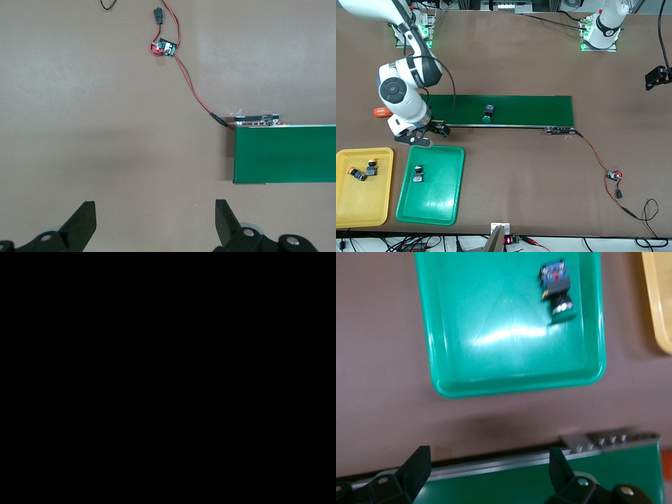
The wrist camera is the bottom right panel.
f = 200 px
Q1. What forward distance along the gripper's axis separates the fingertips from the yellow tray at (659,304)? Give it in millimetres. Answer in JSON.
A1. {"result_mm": 130}

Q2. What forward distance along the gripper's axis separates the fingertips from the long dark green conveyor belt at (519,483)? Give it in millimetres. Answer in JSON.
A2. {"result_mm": 86}

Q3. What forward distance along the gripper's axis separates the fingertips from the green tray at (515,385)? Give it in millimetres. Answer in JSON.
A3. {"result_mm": 138}

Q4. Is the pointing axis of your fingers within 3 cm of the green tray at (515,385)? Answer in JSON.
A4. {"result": false}

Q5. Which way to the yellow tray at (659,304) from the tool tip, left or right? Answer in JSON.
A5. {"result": "right"}

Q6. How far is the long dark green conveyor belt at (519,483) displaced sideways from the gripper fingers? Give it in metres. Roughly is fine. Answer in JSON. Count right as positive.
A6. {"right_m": 0.03}

